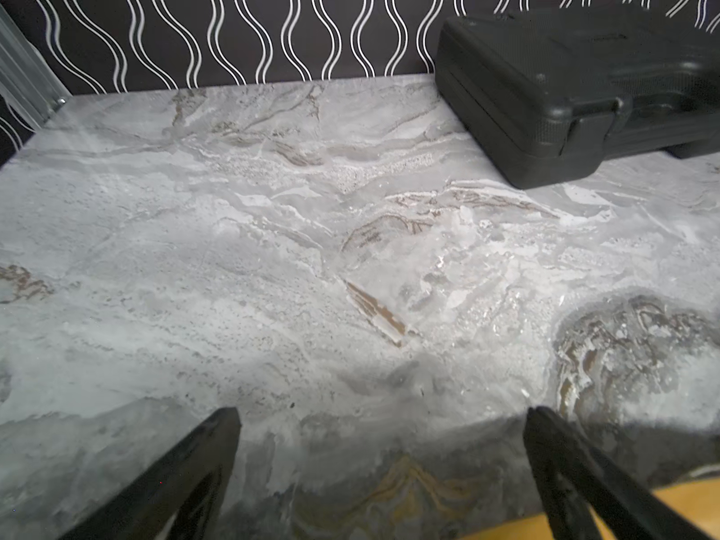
shift to point the gripper at the black tool case located at (x=570, y=88) = 12.4 cm to the right, then 9.0 cm up
the black tool case located at (x=570, y=88) along-axis offset from the gripper tips = 16.4 cm
